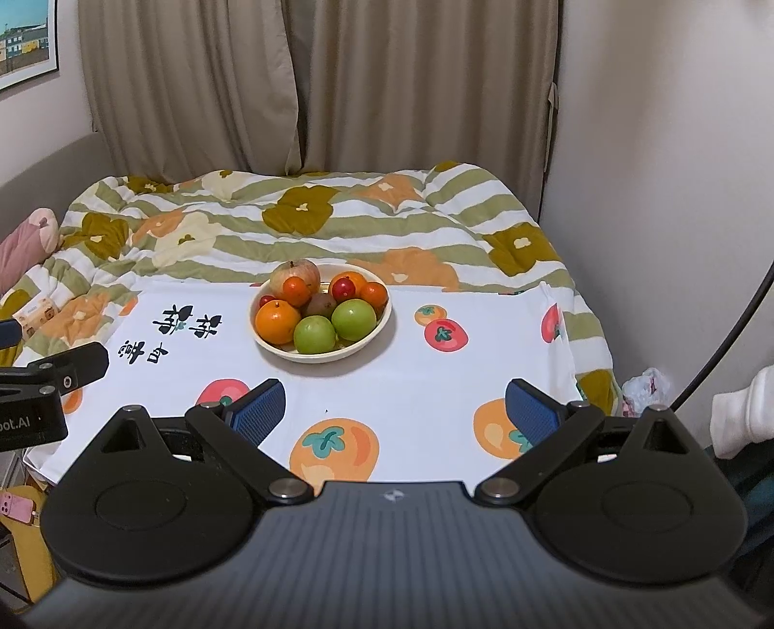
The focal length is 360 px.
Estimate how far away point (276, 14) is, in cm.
94.9
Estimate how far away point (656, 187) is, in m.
0.72
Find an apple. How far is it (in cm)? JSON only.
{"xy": [353, 317], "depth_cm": 44.2}
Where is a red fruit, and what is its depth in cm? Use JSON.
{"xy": [444, 335], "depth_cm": 49.0}
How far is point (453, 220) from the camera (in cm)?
105.6
